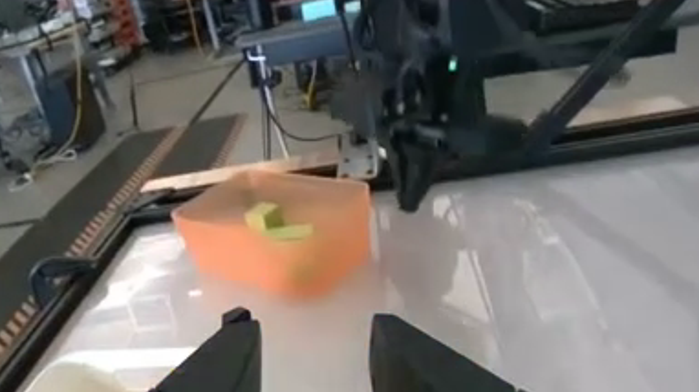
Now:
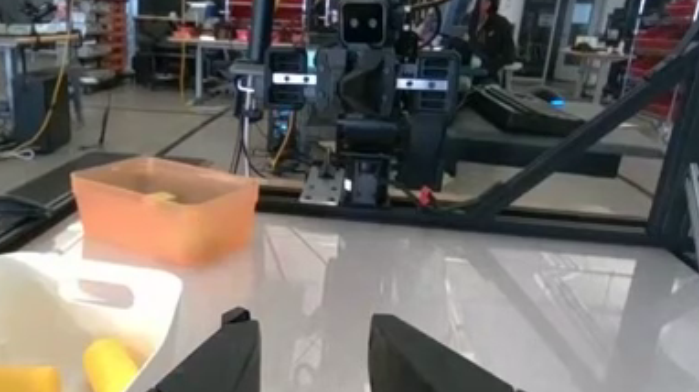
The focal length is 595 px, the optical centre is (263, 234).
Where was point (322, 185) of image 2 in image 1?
[358, 156]
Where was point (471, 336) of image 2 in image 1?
[547, 308]
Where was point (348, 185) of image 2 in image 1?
[383, 153]
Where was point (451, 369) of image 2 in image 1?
on the gripper
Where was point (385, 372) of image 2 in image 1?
on the gripper
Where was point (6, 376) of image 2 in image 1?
out of view
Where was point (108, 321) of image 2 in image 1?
out of view
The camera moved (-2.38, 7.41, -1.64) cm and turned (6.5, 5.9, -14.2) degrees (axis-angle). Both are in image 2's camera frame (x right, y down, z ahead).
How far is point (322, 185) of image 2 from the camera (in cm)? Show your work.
Same point in image 1: (358, 156)
Lens distortion: small
Corrected for the turn = (358, 156) rotated by (-6.5, -5.9, 14.2) degrees = (304, 242)
Shift in y = 242 - 185 = 57 px
Pixels from centre = 242 - 234 = 8 px
Depth = (focal length * move down - pixels from centre * move ahead) / shift = (595 * 7.41 - 8 * (-1.64)) / 57 = (4408.95 - (-13.12)) / 57 = 4422.07 / 57 = 77.6 cm
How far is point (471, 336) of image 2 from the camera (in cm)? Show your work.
Same point in image 1: (547, 308)
Lens distortion: small
Corrected for the turn = (547, 308) rotated by (-6.5, -5.9, 14.2) degrees = (448, 432)
Shift in y = 432 - 336 = 96 px
Pixels from centre = 432 - 234 = 198 px
Depth = (focal length * move down - pixels from centre * move ahead) / shift = (595 * 7.41 - 198 * (-1.64)) / 96 = (4408.95 - (-324.72)) / 96 = 4733.67 / 96 = 49.3 cm
